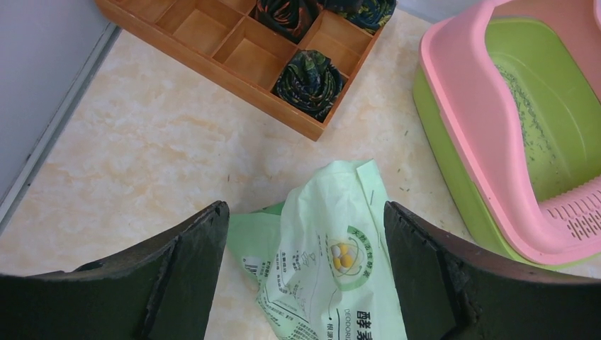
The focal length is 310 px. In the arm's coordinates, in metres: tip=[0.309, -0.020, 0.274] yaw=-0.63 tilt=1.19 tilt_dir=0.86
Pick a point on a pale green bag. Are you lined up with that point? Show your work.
Pale green bag: at (312, 251)
Spot straight below the gripper: (269, 241)
Gap right in the picture ≈ 0.030 m
Gap up in the picture ≈ -0.014 m
Picture right, in the arm's axes = (cos(yaw), sin(yaw)) = (cos(-0.63), sin(-0.63)) = (0.808, -0.589)
Picture up, in the arm's axes = (-sin(yaw), cos(yaw)) = (0.589, 0.808)
Move = gap right × picture right + gap up × picture up = 0.030 × (0.808, -0.589) + (-0.014) × (0.589, 0.808) = (0.016, -0.029) m
New position = tip + move = (0.309, -0.020) + (0.016, -0.029) = (0.325, -0.049) m
Distance to move = √(0.016² + (-0.029)²) = 0.033 m
Lined up (within 0.02 m)? 0.033 ≥ 0.02, so no
